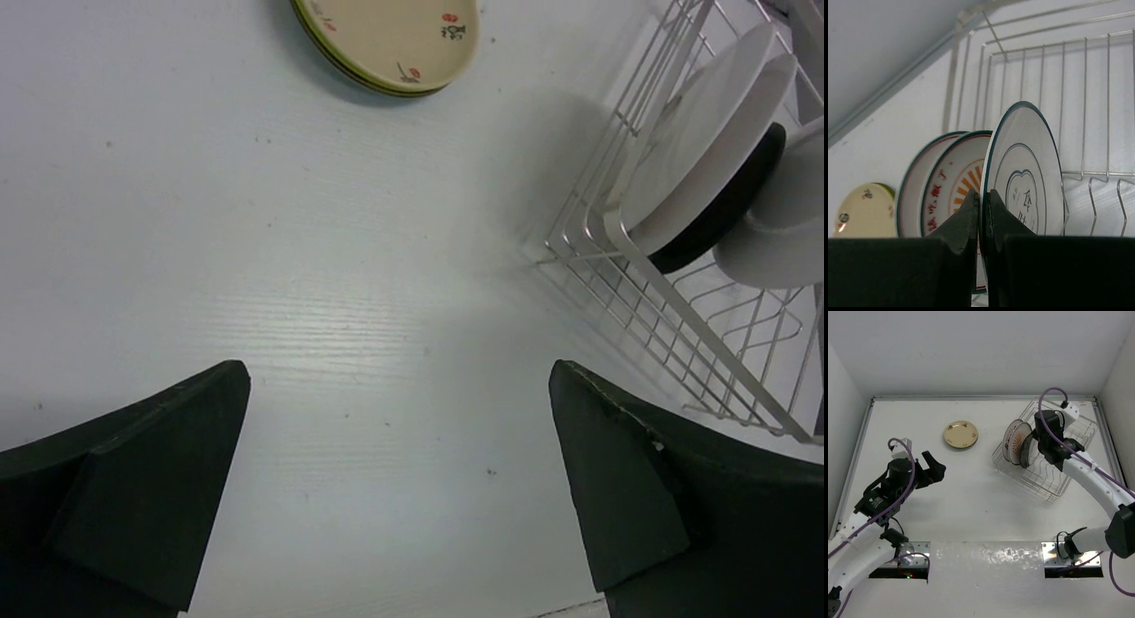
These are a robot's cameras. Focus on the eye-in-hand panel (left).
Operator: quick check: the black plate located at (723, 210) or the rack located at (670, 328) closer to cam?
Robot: The black plate
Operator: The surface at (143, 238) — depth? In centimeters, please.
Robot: 28.9cm
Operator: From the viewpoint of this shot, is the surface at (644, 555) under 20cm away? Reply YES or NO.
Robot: YES
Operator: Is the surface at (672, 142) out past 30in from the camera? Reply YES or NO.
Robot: NO
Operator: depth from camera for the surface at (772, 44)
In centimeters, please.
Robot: 31.4cm
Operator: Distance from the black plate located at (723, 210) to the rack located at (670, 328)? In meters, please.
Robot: 0.164m
